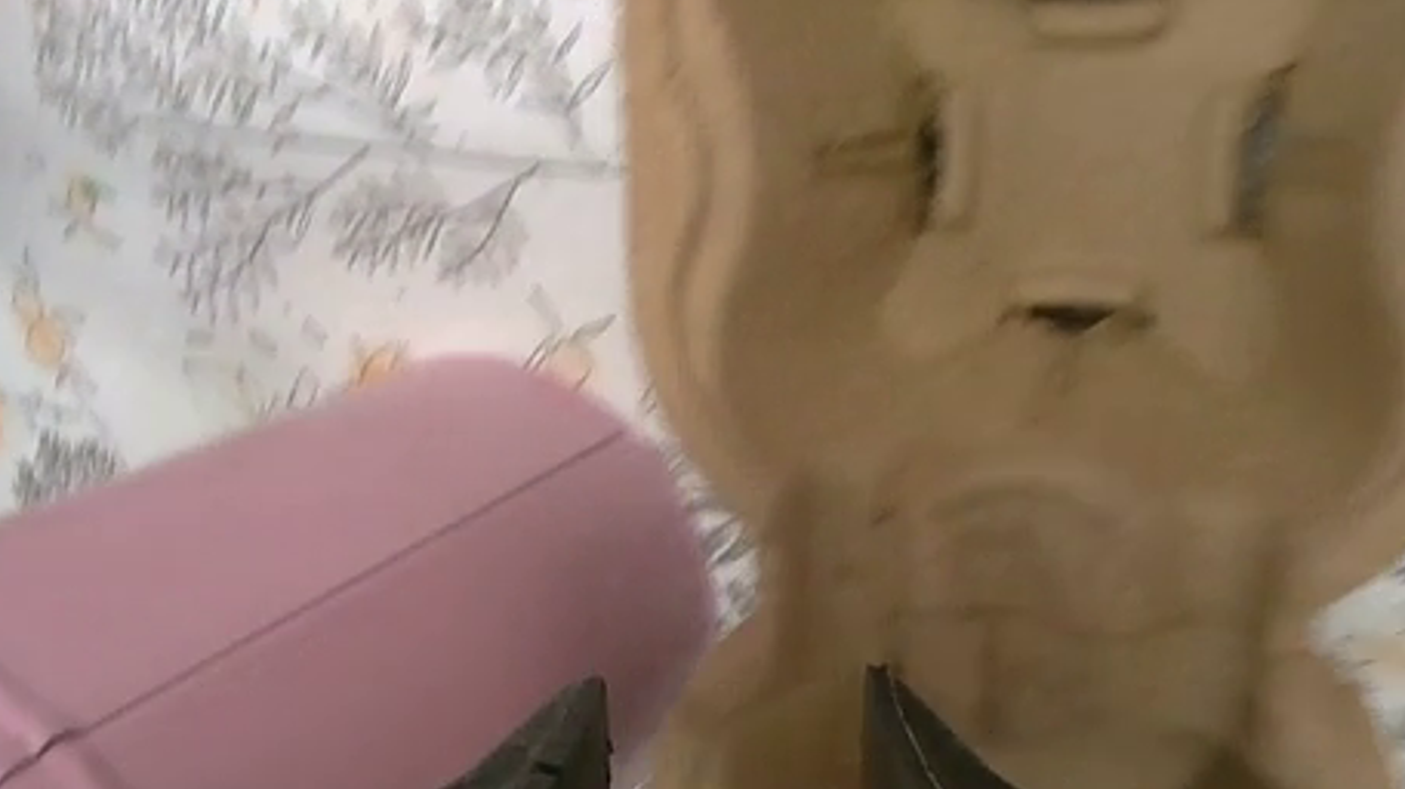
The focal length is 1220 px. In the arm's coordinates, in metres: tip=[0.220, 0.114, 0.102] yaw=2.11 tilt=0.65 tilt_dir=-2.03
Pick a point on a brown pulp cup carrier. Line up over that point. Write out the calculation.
Brown pulp cup carrier: at (1101, 149)
Spot straight below the gripper: (790, 643)
Offset right in the picture ≈ 0.031 m
Offset up in the picture ≈ 0.064 m
Picture right, in the arm's axes = (cos(yaw), sin(yaw)) = (cos(2.11), sin(2.11)) = (-0.513, 0.858)
Picture up, in the arm's axes = (-sin(yaw), cos(yaw)) = (-0.858, -0.513)
Move = offset right × picture right + offset up × picture up = 0.031 × (-0.513, 0.858) + 0.064 × (-0.858, -0.513) = (-0.071, -0.006) m
Target = tip + move = (0.220, 0.114) + (-0.071, -0.006) = (0.149, 0.108) m
Distance to move = √((-0.071)² + (-0.006)²) = 0.071 m
Lined up before the move (within 0.02 m)? 0.071 ≥ 0.02, so no
